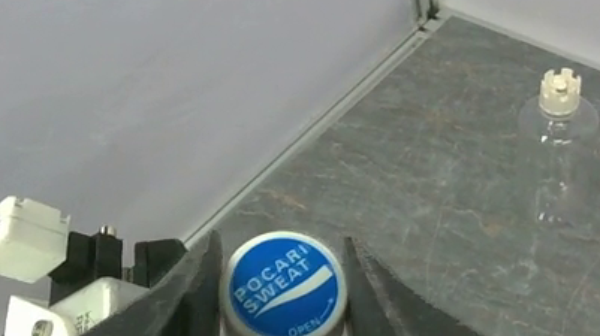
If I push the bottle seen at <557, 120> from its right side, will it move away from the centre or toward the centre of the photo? toward the centre
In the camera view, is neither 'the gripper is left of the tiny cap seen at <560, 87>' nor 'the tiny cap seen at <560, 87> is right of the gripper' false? yes
